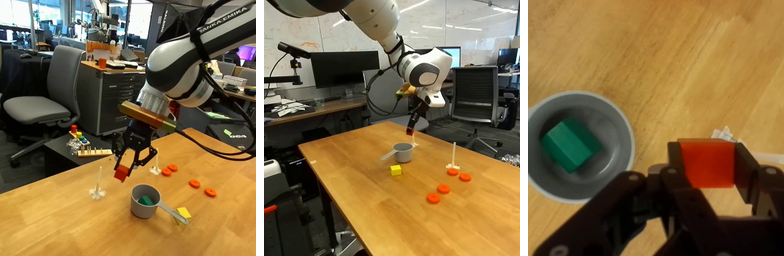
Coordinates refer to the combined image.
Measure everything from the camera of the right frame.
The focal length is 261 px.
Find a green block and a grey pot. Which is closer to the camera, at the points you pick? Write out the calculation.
Green block: at (571, 144), depth: about 21.7 cm
Grey pot: at (611, 117), depth: about 23.9 cm
Comparison: 21.7 < 23.9
Closer to the camera: green block
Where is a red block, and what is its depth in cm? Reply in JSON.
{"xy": [708, 165], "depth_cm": 16.1}
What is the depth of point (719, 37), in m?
0.295
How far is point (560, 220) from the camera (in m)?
0.247
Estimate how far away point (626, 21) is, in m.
0.275
